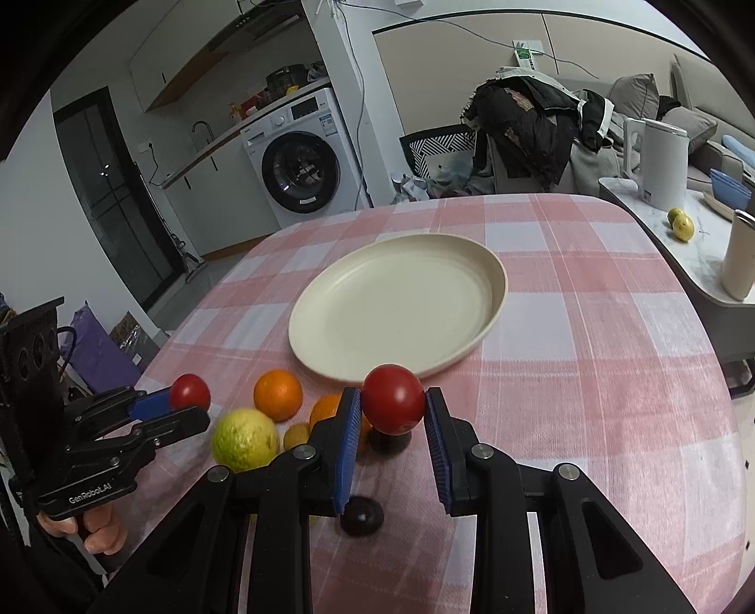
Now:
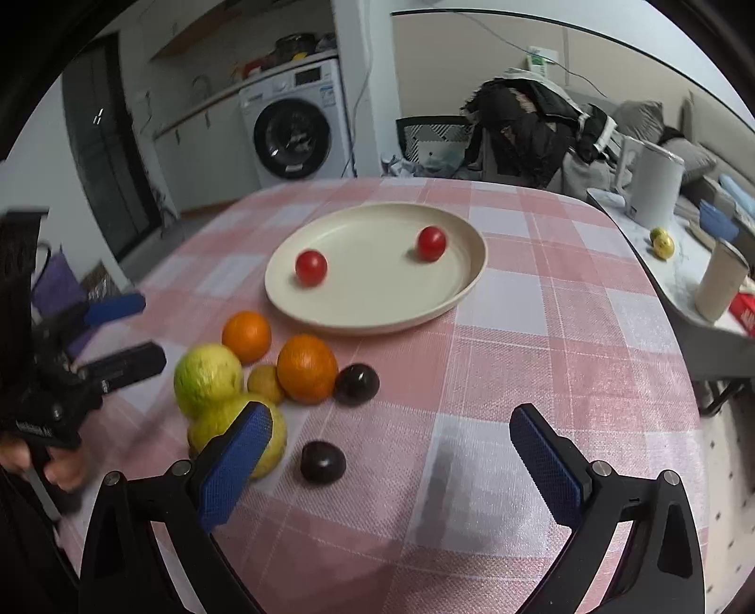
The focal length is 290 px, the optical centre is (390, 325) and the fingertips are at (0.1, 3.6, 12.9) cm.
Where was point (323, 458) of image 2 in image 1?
[361, 512]
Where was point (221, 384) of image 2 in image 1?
[257, 447]
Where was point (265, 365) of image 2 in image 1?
[299, 423]
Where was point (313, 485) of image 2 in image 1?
[353, 537]
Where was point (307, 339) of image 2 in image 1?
[336, 395]
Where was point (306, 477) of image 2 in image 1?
[346, 531]
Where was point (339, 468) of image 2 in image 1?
[378, 520]
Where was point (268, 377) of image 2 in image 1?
[303, 434]
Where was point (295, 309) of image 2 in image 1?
[321, 364]
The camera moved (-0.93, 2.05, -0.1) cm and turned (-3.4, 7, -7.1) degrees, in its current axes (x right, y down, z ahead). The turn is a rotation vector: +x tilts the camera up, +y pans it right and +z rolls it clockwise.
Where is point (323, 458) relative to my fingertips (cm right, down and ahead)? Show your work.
Match in image 1: (361, 512)
Lens distortion: too large to triangulate
Depth by eye ≈ 13.1 cm
Right of the camera ≈ -3.4 cm
Down from the camera ≈ 6.6 cm
From the fingertips = (right, down, depth) − fingertips = (-3.4, 6.6, 13.1) − (0.1, 3.6, 12.9) = (-3.5, 3.0, 0.2) cm
If I closed now, would that point be between the fingertips? no
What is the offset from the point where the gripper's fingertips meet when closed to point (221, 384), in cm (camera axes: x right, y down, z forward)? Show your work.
Match in image 1: (257, 447)
Lens distortion: too large to triangulate
Depth by eye ≈ 14.8 cm
Right of the camera ≈ -10.1 cm
Down from the camera ≈ 3.5 cm
From the fingertips = (right, down, depth) − fingertips = (-10.1, 3.5, 14.8) − (0.1, 3.6, 12.9) = (-10.2, -0.1, 1.9) cm
If I closed now, would that point be between the fingertips? no
